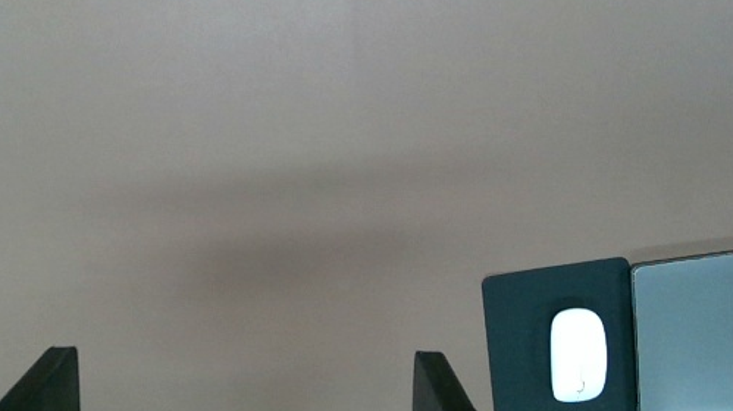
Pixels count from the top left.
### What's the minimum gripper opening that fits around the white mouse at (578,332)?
0.059 m

